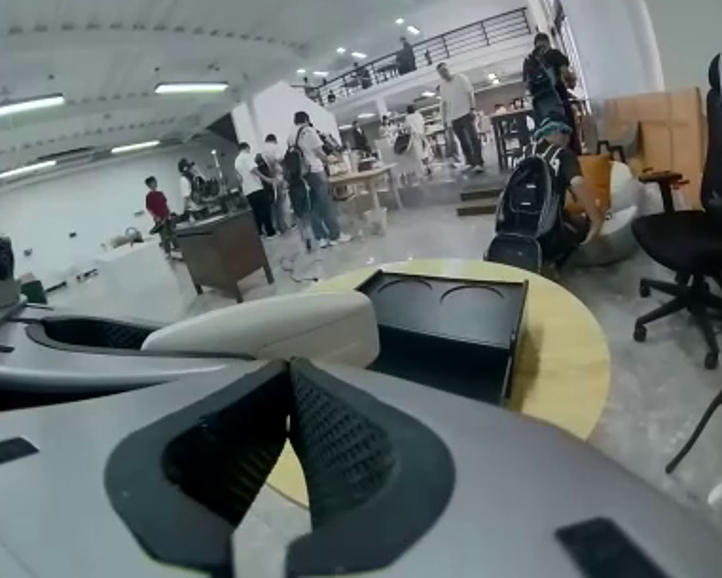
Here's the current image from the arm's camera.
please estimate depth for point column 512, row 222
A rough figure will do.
160 cm
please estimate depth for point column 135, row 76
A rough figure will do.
237 cm
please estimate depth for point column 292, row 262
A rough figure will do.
309 cm
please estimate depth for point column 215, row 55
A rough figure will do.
271 cm
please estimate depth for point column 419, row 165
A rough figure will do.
448 cm
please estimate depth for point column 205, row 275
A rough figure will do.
251 cm
